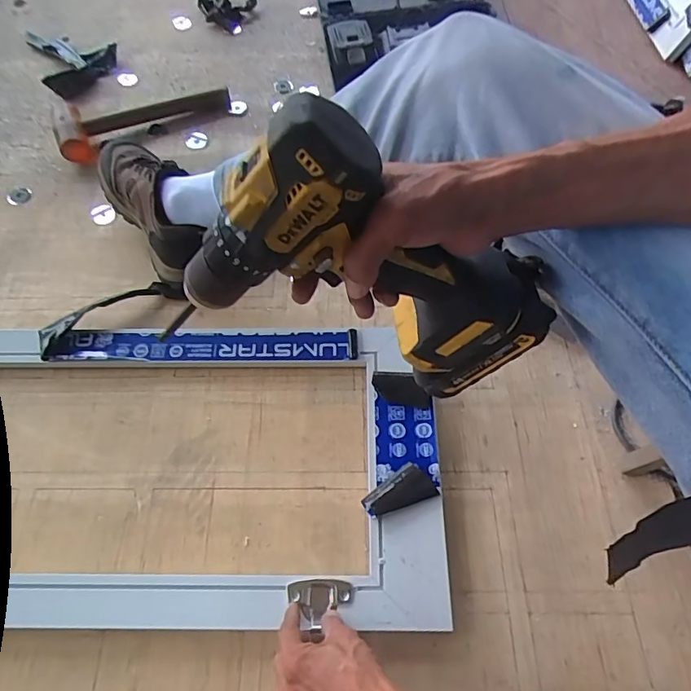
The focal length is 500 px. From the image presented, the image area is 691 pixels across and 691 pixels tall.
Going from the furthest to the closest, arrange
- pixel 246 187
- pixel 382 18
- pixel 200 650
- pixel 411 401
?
pixel 382 18, pixel 411 401, pixel 200 650, pixel 246 187

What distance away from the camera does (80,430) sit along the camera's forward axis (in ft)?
1.93

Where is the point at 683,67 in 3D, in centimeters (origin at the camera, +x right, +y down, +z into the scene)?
(59.6, -49.1, 88.2)

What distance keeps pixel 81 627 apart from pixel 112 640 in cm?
3.3

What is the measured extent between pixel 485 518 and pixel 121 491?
0.40m

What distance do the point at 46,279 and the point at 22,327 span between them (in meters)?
0.08

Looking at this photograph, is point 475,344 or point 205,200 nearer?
point 475,344

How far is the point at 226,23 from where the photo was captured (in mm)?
967

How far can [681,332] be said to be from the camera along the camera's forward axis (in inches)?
11.55

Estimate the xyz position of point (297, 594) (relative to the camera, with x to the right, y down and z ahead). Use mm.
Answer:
(-47, 240, 482)

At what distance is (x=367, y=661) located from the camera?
0.39 metres

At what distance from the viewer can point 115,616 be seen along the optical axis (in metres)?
0.48

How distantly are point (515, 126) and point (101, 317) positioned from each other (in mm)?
537

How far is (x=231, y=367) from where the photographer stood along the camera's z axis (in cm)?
62.0

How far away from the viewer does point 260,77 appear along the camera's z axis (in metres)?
0.90

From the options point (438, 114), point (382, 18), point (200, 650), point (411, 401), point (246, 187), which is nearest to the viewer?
point (246, 187)

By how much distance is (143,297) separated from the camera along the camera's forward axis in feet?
2.16

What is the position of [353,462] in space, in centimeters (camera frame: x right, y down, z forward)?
(0.9, 13.2, 56.4)

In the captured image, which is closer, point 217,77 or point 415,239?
point 415,239

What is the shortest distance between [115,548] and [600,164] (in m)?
0.55

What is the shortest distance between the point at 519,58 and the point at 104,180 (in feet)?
1.91

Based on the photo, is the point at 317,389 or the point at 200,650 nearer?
the point at 200,650

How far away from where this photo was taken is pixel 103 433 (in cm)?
58.6
